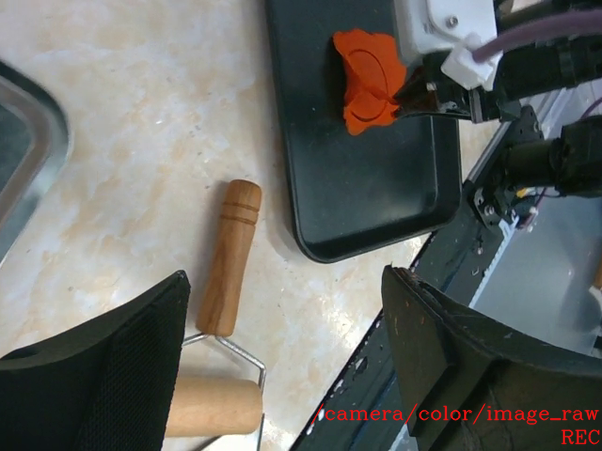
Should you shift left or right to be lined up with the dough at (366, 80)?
right
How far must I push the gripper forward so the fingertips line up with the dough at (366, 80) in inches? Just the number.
11.1
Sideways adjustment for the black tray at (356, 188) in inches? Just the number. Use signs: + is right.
+2.5
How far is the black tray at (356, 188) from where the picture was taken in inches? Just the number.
15.9
